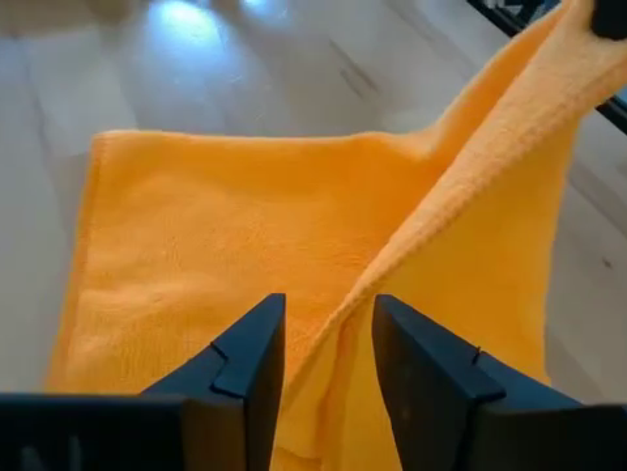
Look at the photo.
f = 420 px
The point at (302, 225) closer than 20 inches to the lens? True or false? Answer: true
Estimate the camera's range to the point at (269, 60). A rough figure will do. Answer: 12 inches
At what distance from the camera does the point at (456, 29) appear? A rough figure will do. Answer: 15 inches
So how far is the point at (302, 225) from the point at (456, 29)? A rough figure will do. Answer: 11 inches
